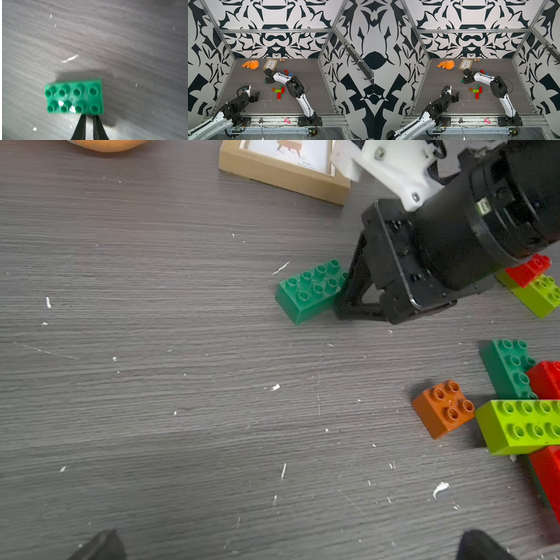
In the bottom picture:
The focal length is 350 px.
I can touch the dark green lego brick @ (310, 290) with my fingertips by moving twenty-three millimetres to the right, two millimetres up and two hundred twenty-one millimetres forward.
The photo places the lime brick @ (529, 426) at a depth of two hundred forty-one millimetres.
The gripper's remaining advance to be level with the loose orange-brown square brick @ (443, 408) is one hundred fifty-one millimetres.
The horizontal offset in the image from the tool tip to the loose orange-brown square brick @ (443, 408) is one hundred eighteen millimetres to the right.
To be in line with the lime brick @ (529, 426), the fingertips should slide one hundred sixty-nine millimetres to the right.
